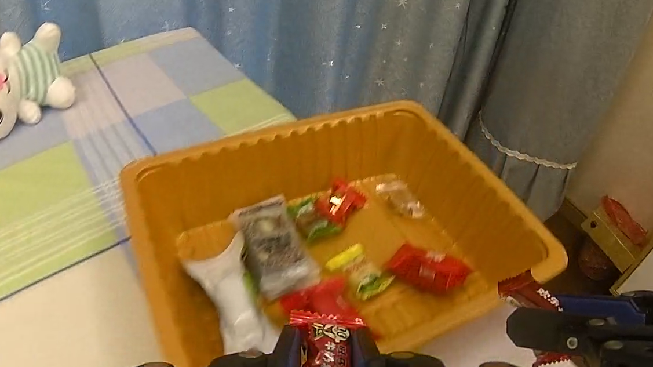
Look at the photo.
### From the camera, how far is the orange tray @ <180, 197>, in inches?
~13 in

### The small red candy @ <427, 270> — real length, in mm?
~58 mm

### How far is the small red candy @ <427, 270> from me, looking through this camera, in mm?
~311 mm

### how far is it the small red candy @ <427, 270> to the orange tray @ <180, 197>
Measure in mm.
~197 mm

